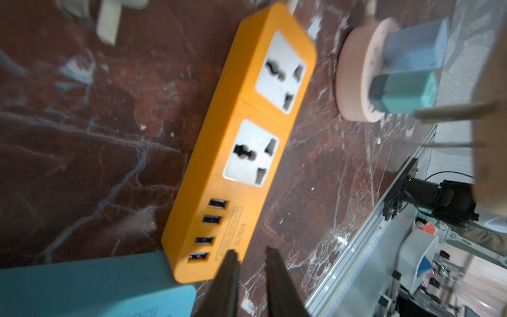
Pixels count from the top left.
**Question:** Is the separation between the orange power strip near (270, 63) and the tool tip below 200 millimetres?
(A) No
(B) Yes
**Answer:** B

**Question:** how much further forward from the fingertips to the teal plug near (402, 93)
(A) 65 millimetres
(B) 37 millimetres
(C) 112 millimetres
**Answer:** C

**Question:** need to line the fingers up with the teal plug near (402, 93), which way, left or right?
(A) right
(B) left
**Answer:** A

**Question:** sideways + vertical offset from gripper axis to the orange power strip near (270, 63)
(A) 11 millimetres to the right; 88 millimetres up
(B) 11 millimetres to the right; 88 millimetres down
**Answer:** A

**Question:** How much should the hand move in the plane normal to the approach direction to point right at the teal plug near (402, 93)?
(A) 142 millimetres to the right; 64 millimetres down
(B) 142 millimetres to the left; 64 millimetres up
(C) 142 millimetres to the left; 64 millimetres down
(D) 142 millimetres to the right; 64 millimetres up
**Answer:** D

